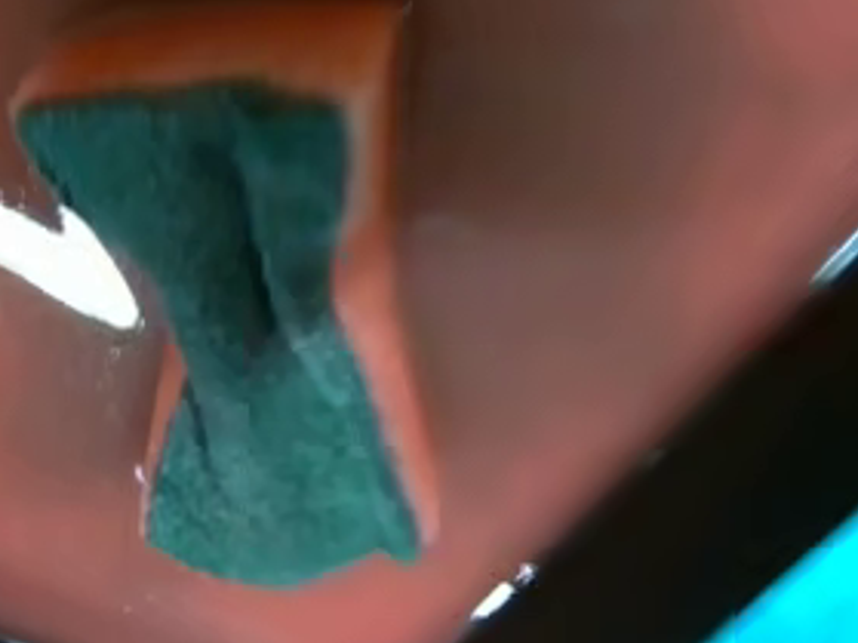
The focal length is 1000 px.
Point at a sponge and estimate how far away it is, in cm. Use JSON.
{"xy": [204, 112], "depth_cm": 12.7}
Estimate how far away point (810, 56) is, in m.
0.158
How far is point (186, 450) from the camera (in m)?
0.157
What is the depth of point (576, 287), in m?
0.177
